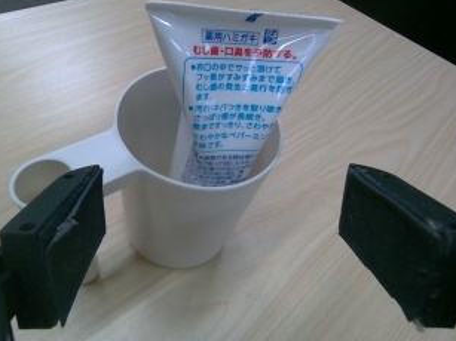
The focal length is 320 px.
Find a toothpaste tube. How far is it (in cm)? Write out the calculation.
Pixel: (238, 54)
Endpoints: (226, 185), (243, 11)
Span in pixels = √((243 − 226)² + (185 − 11)²) = 175 px
True span ≈ 6.3 cm
Distance from the camera = focal length × true span ÷ span in pixels = 320 × 6.3 ÷ 175 = 11.5 cm
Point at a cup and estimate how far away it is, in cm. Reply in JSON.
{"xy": [181, 215], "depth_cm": 13.9}
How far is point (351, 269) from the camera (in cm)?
21.5
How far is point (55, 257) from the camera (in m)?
0.067
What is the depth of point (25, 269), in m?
0.064
